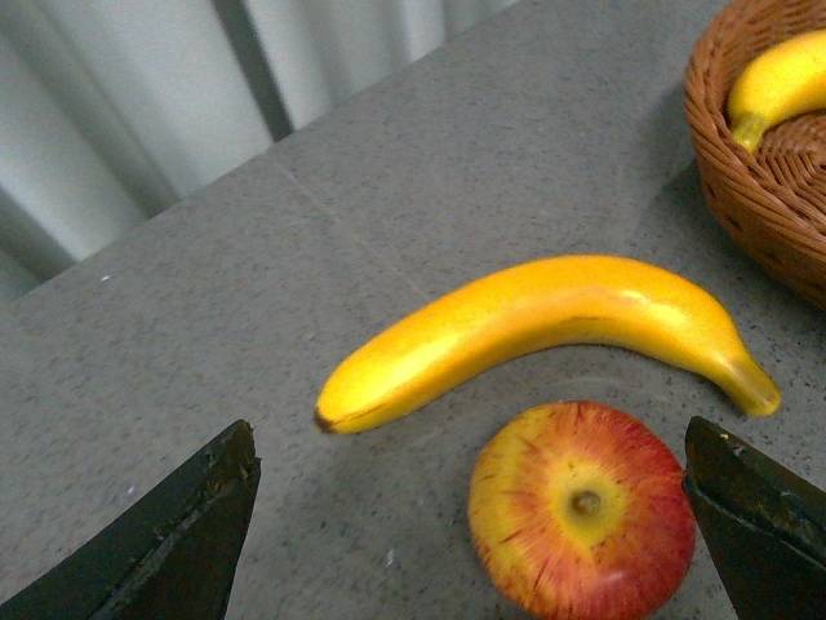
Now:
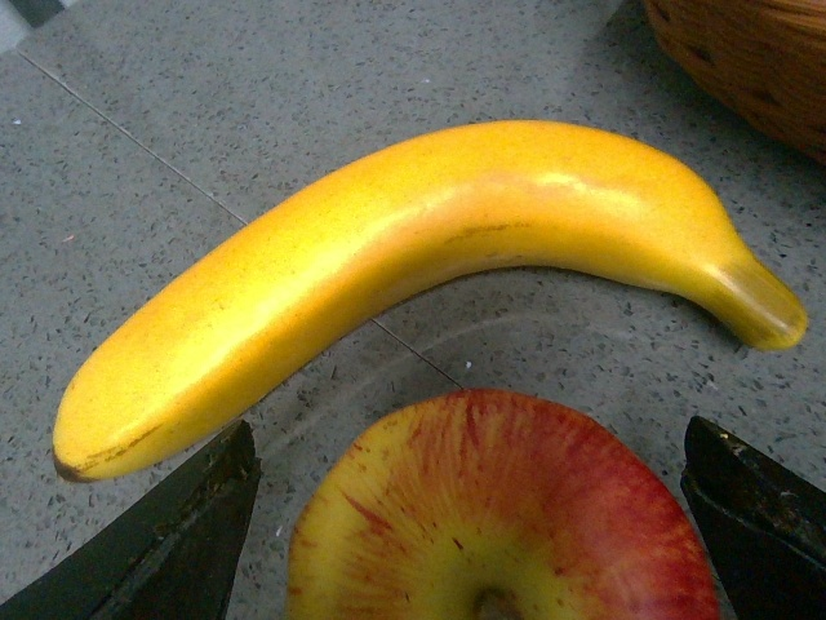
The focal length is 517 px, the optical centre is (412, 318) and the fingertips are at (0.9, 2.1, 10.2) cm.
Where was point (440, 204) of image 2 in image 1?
[559, 300]
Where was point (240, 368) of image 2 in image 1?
[432, 378]
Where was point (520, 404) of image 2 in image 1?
[605, 408]
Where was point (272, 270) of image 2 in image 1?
[460, 324]
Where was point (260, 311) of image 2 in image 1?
[450, 347]
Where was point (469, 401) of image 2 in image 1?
[578, 403]
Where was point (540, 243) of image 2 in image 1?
[616, 331]
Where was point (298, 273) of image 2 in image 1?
[474, 328]
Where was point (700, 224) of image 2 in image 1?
[716, 333]
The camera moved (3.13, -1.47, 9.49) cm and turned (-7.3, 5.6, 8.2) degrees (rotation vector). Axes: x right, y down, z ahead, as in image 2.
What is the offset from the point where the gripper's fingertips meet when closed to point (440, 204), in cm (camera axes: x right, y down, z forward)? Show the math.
Same point in image 1: (559, 300)
Lens distortion: small
With the camera's turn undone = (559, 300) rotated by (7.3, -5.6, -8.2) degrees = (499, 218)
Parallax in x = 499 - 440 = 59 px
Pixels from centre = 499 - 412 = 87 px
Depth = (focal length · move right - pixels from centre · move ahead) / parallax = (517 · 3.13 - 87 · 9.49) / 59 = (1618.21 - 825.63) / 59 = 792.58 / 59 = 13.4 cm
Right of the camera = (x - centre x) · depth / focal length = (440 - 412) · 13.4 / 517 = 0.7 cm
Down from the camera = (y - centre y) · depth / focal length = (204 - 318) · 13.4 / 517 = -3.0 cm
Offset = (right, down, depth) - fingertips = (0.7, -3.0, 13.4) - (0.9, 2.1, 10.2) = (-0.2, -5.1, 3.2) cm
Between the fingers? no
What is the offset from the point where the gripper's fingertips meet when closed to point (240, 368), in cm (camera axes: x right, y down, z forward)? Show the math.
Same point in image 1: (432, 378)
Lens distortion: small
With the camera's turn undone = (432, 378) rotated by (7.3, -5.6, -8.2) degrees = (385, 312)
Parallax in x = 385 - 240 = 145 px
Pixels from centre = 385 - 412 = -27 px
Depth = (focal length · move right - pixels from centre · move ahead) / parallax = (517 · 3.13 - (-27) · 9.49) / 145 = (1618.21 - (-256.23)) / 145 = 1874.44 / 145 = 12.9 cm
Right of the camera = (x - centre x) · depth / focal length = (240 - 412) · 12.9 / 517 = -4.3 cm
Down from the camera = (y - centre y) · depth / focal length = (368 - 318) · 12.9 / 517 = 1.2 cm
Offset = (right, down, depth) - fingertips = (-4.3, 1.2, 12.9) - (0.9, 2.1, 10.2) = (-5.2, -0.9, 2.7) cm
Between the fingers? no
